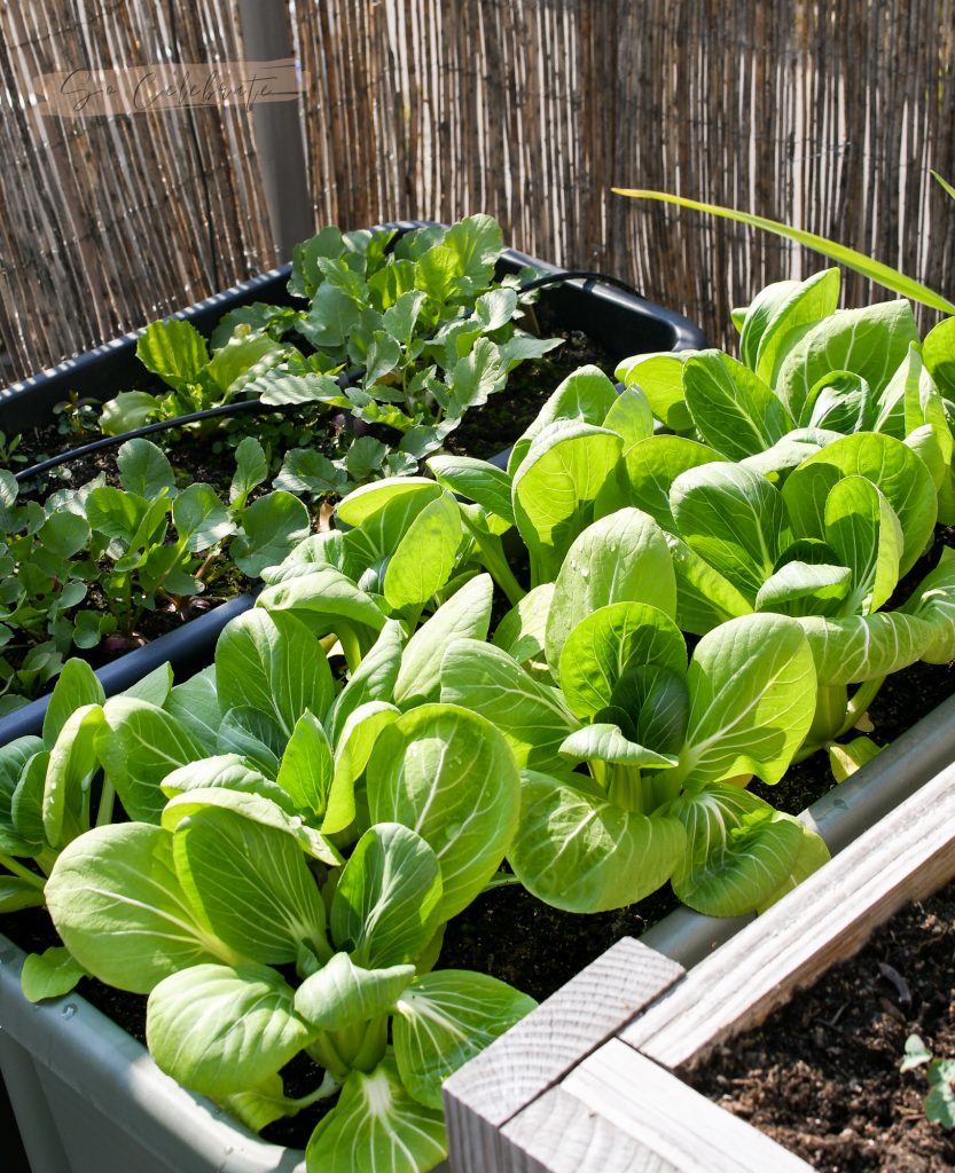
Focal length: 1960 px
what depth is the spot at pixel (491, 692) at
The camera is 1005mm from the spot at pixel (491, 692).
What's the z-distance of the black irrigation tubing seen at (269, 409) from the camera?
1539mm from the camera.
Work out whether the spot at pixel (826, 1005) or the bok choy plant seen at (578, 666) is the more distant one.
Probably the bok choy plant seen at (578, 666).
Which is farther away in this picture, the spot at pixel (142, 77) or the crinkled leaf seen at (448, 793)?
The spot at pixel (142, 77) lies farther out.
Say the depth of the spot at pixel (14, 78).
1521mm from the camera.
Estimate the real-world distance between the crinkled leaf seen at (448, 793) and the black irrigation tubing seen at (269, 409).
It's about 645mm.
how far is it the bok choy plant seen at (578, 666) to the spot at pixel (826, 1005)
My estimate is 228mm.
